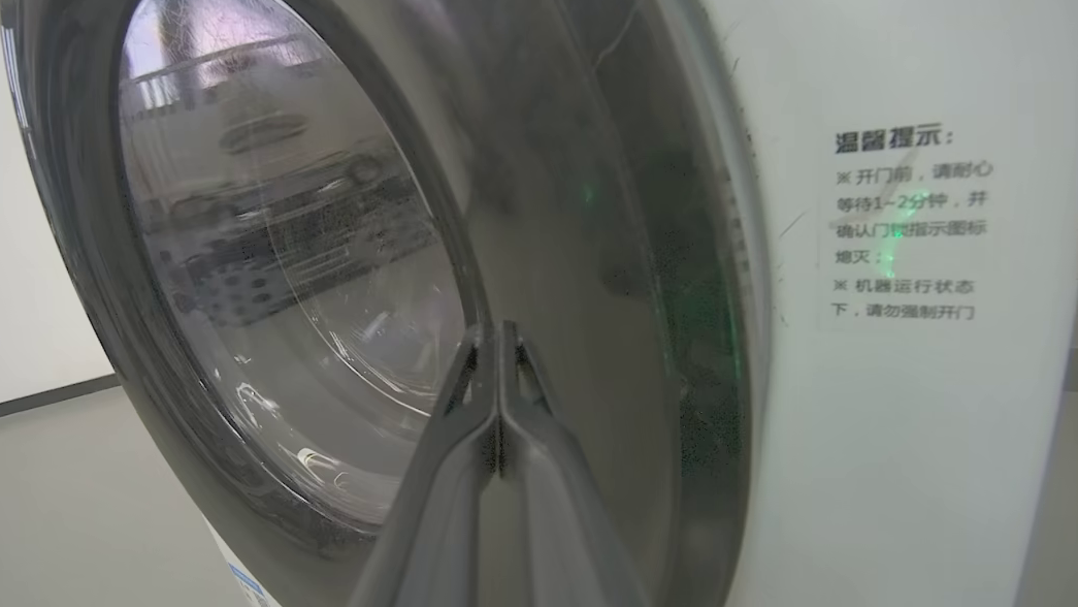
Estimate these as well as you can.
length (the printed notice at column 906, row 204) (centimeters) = 4.9
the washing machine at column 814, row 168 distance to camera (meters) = 0.131
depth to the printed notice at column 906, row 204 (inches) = 4.5
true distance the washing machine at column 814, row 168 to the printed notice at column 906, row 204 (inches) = 0.9
